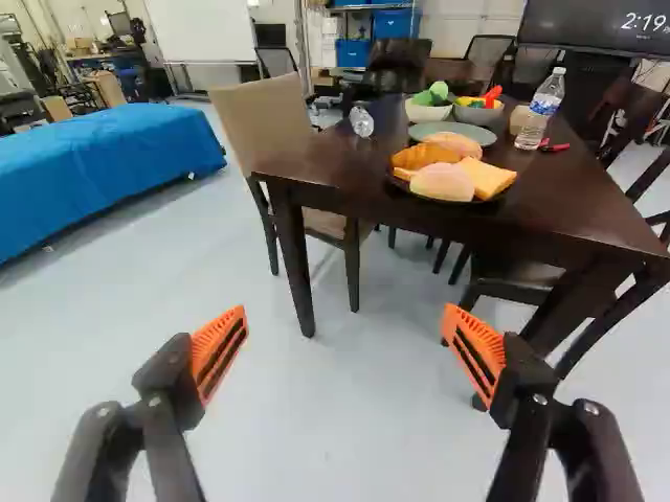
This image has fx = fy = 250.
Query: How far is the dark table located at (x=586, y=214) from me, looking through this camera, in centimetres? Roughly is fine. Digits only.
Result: 43
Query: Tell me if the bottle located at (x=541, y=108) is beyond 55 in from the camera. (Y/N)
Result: N
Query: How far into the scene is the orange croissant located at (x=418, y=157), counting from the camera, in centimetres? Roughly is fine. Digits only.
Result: 51
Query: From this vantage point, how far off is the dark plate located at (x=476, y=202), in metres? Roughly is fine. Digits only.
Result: 0.44
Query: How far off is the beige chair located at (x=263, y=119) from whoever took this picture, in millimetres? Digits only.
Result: 832
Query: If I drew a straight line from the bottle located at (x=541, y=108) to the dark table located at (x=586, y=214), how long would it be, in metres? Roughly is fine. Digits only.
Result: 0.37
